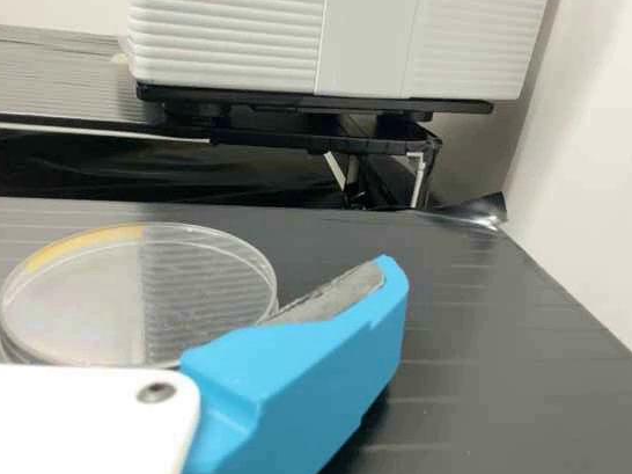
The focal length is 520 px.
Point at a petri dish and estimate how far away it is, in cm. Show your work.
Location: (127, 293)
Opposite edges: (0, 294), (276, 294)
Size in pixels = 276 - 0 = 276 px
Physical size ≈ 9.4 cm
Distance = focal length * physical size / size in pixels = 520 * 9.4 / 276 = 17.7 cm
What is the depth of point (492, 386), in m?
0.169
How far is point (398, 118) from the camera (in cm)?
51.0
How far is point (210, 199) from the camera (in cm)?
70.6
